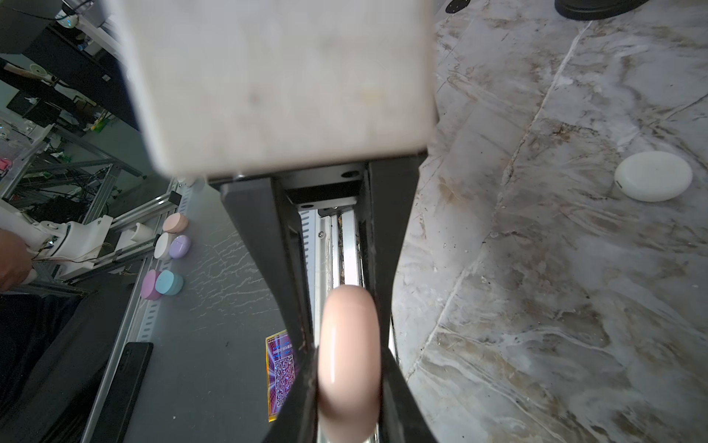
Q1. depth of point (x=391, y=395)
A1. 6.9 cm.

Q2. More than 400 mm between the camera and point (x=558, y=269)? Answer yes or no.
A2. No.

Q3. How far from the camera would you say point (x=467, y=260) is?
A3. 29.5 cm.

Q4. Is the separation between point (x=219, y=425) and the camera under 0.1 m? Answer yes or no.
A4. No.

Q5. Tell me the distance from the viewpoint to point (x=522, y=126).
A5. 33.2 cm.

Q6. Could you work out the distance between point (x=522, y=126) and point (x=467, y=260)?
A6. 19.0 cm.

